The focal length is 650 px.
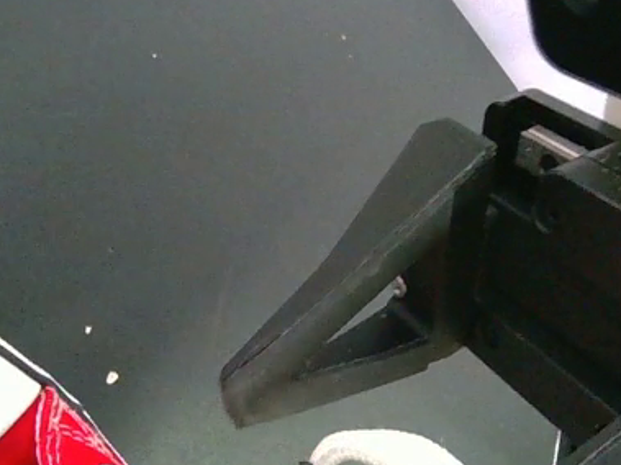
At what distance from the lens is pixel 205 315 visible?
240mm

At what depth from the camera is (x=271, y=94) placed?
336 millimetres

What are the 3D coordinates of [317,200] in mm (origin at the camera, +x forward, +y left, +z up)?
(320, -3, 15)

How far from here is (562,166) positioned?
0.140 metres

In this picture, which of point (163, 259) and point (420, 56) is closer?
point (163, 259)

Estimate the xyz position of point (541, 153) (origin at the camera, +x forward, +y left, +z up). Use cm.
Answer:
(15.5, -5.5, 1.9)

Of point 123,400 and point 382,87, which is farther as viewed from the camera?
point 382,87

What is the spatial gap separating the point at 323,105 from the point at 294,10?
2.67 inches

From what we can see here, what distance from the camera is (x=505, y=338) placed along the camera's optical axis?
0.542 feet

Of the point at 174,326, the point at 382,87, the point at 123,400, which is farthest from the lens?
the point at 382,87

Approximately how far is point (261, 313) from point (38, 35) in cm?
13.7

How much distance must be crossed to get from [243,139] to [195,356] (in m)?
0.115

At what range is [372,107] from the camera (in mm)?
403

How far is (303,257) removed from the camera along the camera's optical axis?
0.294 meters

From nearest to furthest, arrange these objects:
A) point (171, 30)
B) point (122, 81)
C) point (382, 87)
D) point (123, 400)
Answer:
point (123, 400), point (122, 81), point (171, 30), point (382, 87)

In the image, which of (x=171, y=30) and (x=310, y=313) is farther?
(x=171, y=30)

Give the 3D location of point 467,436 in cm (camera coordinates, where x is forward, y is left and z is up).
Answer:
(31.7, -8.0, -10.3)

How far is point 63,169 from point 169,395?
0.088 m

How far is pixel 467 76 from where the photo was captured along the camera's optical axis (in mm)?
536

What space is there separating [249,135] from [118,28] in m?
0.073

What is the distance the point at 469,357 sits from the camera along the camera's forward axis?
351 millimetres

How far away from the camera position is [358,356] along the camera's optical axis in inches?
5.98

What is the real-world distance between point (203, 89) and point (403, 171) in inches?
6.89
